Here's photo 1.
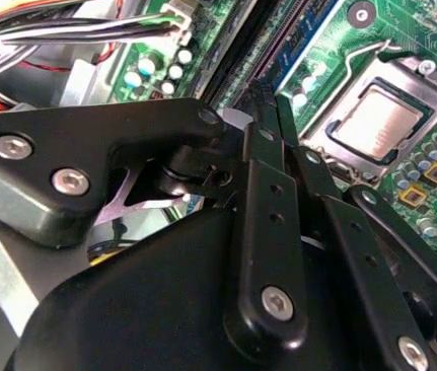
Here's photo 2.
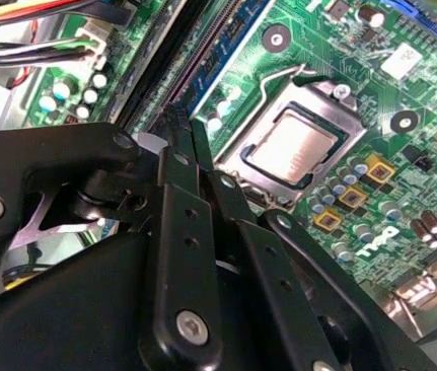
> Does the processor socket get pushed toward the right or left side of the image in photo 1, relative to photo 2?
right
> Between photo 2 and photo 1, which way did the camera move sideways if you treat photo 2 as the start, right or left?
left
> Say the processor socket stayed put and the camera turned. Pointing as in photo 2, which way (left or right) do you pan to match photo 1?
left
